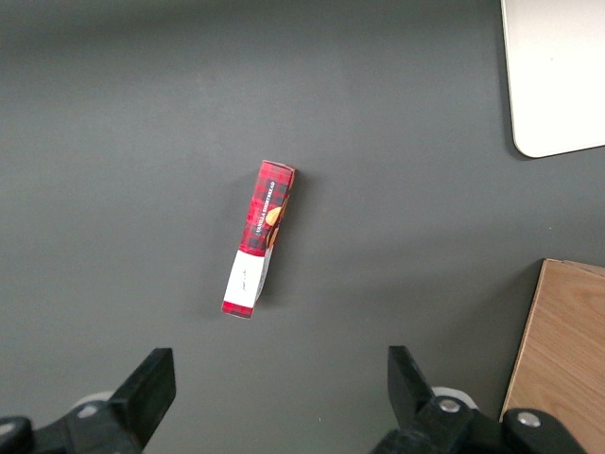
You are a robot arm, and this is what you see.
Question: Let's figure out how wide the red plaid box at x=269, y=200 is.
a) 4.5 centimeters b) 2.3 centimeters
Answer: a)

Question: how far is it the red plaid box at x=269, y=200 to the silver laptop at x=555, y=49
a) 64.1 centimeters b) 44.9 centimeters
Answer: b)

